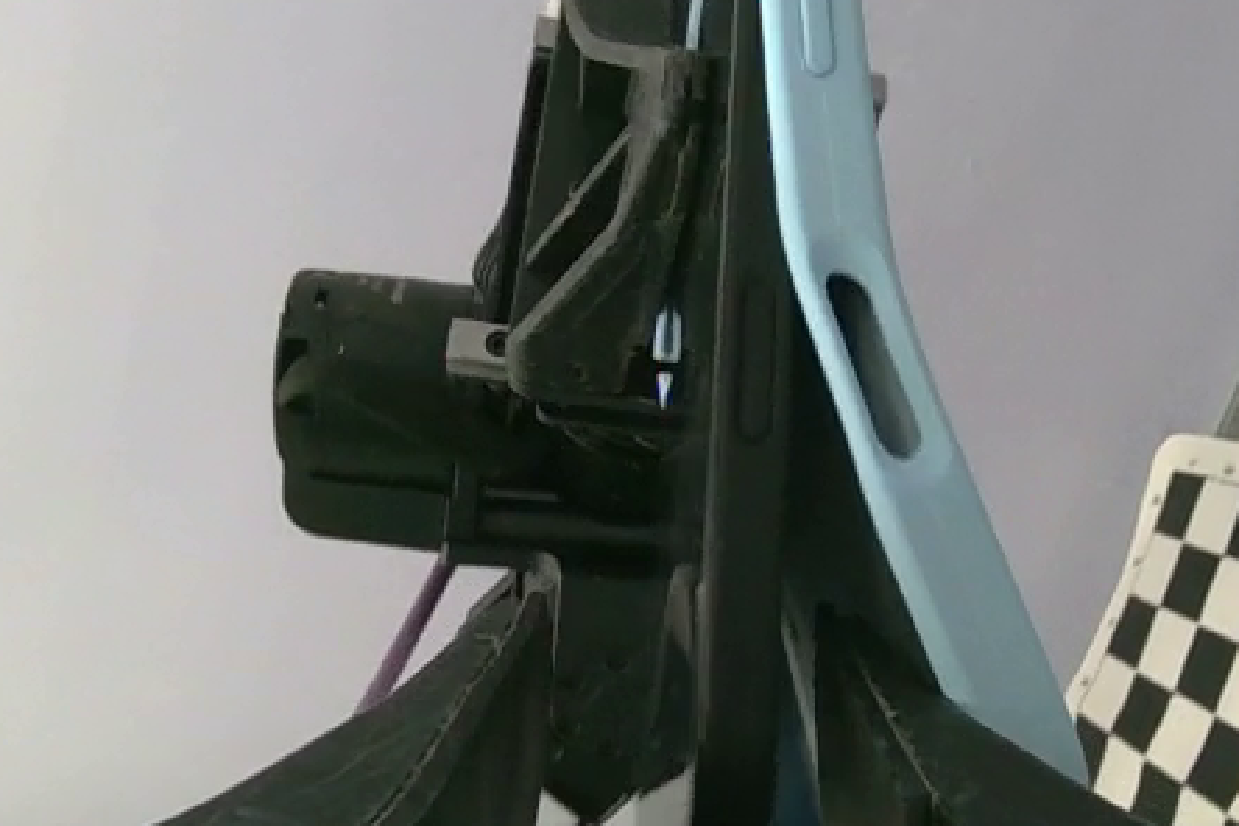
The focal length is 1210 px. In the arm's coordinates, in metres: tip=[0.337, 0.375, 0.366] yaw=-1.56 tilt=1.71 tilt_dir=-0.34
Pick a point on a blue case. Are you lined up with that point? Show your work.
Blue case: at (883, 327)
Going straight down, the gripper lands: right of the picture
Error right in the picture: about 0.048 m (measured in the arm's xy plane; from this camera angle, the point appears left of the landing spot)
Error up in the picture: about -0.006 m
Picture right, in the arm's axes = (cos(yaw), sin(yaw)) = (cos(-1.56), sin(-1.56)) = (0.011, -1.000)
Picture up, in the arm's axes = (-sin(yaw), cos(yaw)) = (1.000, 0.011)
Move = error right * picture right + error up * picture up = 0.048 * (0.011, -1.000) + (-0.006) * (1.000, 0.011) = (-0.005, -0.048) m
Target = tip + move = (0.337, 0.375) + (-0.005, -0.048) = (0.332, 0.327) m
Length of the move = sqrt((-0.005)^2 + (-0.048)^2) = 0.048 m
Lined up (within 0.02 m)? 0.048 >= 0.02, so no
